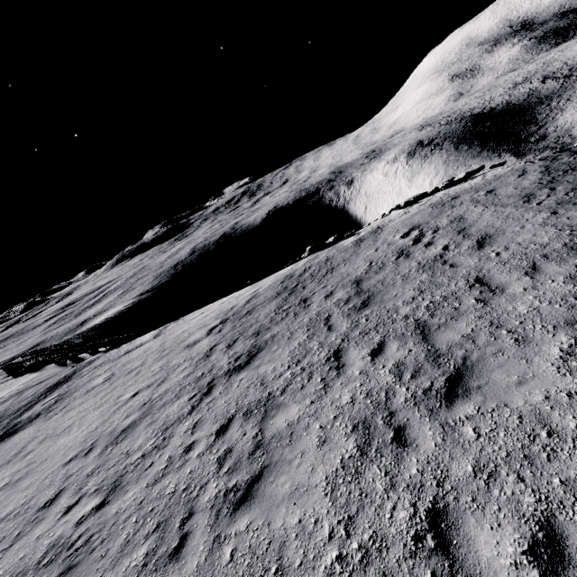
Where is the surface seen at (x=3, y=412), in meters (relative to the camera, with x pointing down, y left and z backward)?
(7.25, 16.69, -16.88)

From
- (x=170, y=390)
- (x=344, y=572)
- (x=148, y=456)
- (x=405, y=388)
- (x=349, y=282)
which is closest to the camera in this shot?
(x=344, y=572)

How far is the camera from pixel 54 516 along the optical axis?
6.94 meters

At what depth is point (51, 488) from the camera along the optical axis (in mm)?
7996

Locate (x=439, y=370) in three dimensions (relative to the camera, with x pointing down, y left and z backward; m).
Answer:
(1.59, -2.91, -5.57)

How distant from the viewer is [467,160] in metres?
59.6

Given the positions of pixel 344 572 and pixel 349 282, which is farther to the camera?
pixel 349 282

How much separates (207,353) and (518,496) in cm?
961

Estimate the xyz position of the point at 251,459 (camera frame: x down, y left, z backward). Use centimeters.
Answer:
(341, 73, -575)

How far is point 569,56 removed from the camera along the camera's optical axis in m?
77.2

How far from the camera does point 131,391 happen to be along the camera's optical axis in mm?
11242

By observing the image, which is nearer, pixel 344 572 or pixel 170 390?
pixel 344 572

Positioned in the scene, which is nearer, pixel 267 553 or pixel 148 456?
pixel 267 553

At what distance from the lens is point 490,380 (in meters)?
4.92

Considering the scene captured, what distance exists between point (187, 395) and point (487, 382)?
792 centimetres

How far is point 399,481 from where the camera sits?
420 cm

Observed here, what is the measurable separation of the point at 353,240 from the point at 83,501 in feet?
48.1

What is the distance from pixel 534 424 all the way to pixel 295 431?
3.91 metres

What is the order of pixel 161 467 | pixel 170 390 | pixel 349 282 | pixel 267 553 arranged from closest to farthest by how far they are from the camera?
pixel 267 553 < pixel 161 467 < pixel 170 390 < pixel 349 282

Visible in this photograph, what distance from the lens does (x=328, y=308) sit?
983 cm

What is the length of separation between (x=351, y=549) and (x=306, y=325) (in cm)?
613

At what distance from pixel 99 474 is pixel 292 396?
18.4ft

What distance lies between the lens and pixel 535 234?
8125 millimetres
